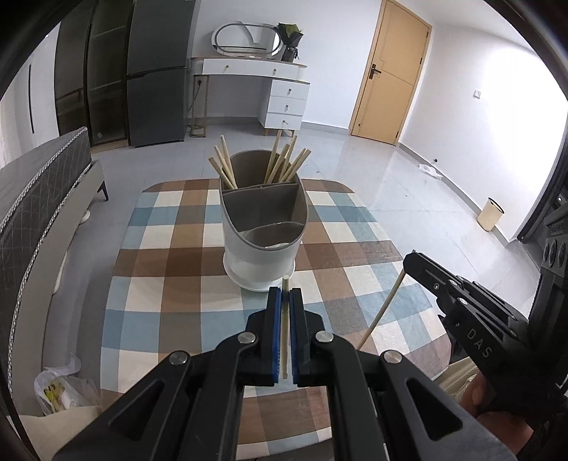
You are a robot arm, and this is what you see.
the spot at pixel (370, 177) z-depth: 1.609 metres
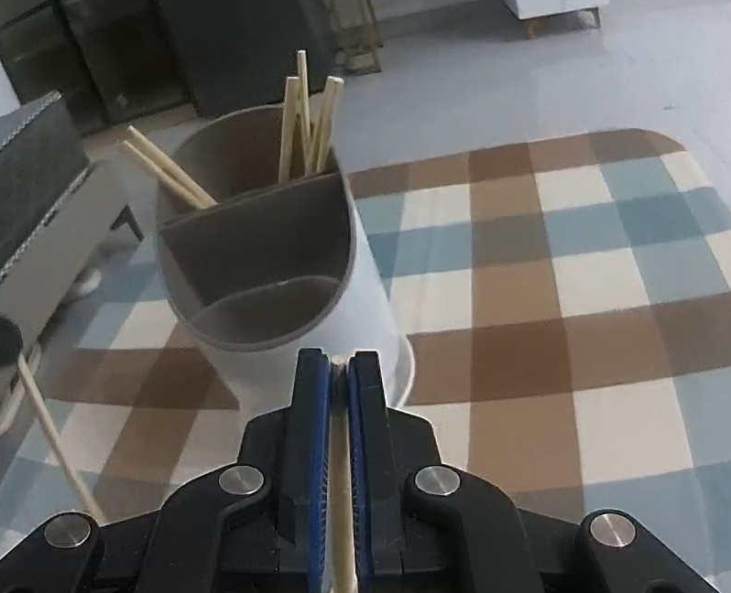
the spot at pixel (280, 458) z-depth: 0.091 metres
